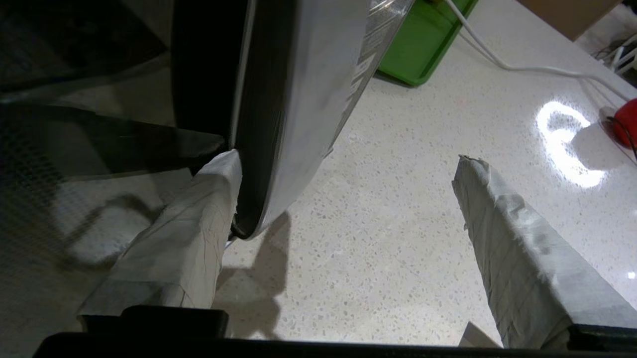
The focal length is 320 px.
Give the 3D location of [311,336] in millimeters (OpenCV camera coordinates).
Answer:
(-6, 124, 255)

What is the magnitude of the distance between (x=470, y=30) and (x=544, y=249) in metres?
0.500

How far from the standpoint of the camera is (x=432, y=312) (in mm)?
293

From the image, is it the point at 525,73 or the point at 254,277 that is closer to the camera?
the point at 254,277

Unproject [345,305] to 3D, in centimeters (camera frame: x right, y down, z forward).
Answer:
(2.3, 10.7, 27.6)

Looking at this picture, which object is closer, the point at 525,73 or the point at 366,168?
the point at 366,168

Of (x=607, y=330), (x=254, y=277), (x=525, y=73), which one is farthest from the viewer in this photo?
(x=525, y=73)

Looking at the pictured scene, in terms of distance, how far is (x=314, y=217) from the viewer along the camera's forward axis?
307 mm

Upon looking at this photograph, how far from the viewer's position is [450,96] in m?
0.432

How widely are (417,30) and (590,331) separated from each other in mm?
489

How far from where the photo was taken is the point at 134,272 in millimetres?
72

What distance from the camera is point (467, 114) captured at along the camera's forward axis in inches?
16.69

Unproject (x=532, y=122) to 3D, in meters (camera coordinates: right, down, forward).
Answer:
(0.303, -0.083, 0.450)

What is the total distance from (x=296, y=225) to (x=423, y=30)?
1.196ft

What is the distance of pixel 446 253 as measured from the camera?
0.326 m

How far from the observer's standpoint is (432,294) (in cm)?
30.1

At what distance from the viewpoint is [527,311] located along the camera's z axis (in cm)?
7.9

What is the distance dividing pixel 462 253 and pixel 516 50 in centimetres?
38.4

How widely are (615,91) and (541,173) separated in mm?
291

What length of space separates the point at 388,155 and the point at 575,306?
1.006 ft

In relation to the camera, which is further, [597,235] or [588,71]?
[588,71]

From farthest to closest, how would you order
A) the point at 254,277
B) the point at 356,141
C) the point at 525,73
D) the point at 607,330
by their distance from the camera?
the point at 525,73 → the point at 356,141 → the point at 254,277 → the point at 607,330

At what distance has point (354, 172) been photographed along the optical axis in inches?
13.58
